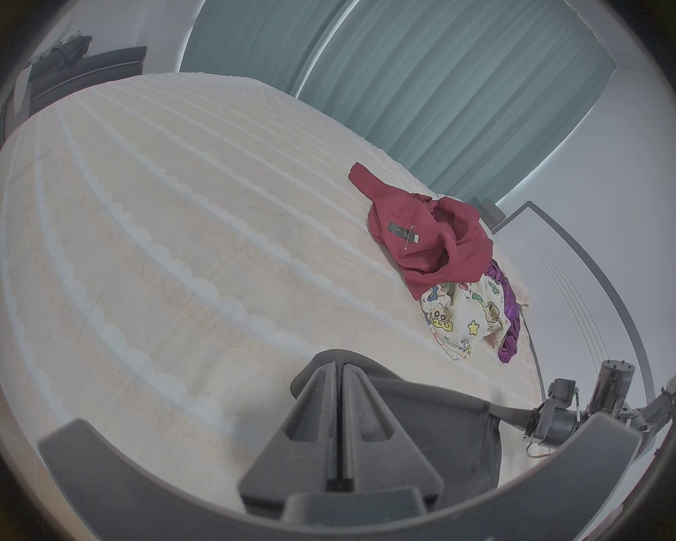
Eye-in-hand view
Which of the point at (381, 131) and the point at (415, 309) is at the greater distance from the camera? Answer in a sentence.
The point at (381, 131) is deeper.

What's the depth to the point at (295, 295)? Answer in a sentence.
The depth is 17.5 cm.

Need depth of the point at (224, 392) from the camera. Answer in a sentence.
I'd say 10.2 cm.

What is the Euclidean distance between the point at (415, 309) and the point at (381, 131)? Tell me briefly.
140.1 cm

